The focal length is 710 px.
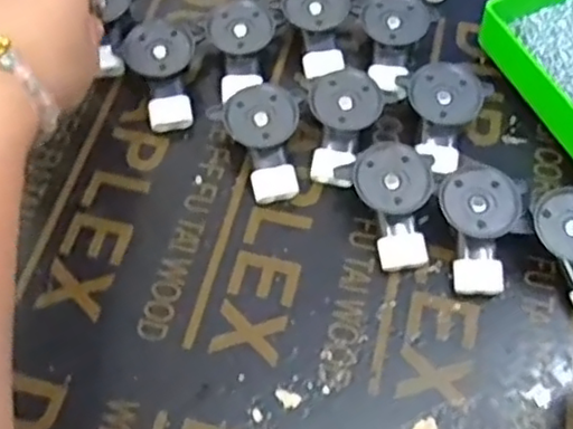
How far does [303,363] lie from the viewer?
0.37 meters

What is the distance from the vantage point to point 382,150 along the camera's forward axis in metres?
0.39

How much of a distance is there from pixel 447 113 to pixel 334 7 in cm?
10.6

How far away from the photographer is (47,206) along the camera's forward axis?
411 mm

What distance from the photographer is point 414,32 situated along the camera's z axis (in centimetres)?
43.7

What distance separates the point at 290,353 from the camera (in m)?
0.37

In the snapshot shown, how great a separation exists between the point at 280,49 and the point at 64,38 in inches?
6.69

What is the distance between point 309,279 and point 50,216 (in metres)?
0.15

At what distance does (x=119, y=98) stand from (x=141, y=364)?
0.17 metres

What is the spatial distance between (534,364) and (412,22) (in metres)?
0.22

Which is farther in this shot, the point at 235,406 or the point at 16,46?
the point at 235,406

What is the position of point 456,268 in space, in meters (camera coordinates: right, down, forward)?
(0.092, 0.029, 0.384)

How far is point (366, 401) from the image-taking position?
0.36 meters

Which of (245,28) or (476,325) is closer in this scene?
(476,325)

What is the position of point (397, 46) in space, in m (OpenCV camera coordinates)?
(0.070, -0.107, 0.442)

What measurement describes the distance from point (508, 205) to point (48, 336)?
25.5 centimetres

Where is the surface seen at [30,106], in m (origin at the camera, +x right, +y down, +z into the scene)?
(-0.117, -0.050, 0.322)

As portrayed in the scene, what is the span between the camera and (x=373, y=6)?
0.45m

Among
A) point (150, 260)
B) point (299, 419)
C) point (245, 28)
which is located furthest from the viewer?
point (245, 28)

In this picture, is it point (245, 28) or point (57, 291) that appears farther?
point (245, 28)

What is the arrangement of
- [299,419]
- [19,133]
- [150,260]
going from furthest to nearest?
[150,260] > [299,419] > [19,133]

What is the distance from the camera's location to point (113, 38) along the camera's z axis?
1.505 feet

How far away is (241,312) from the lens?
1.250ft
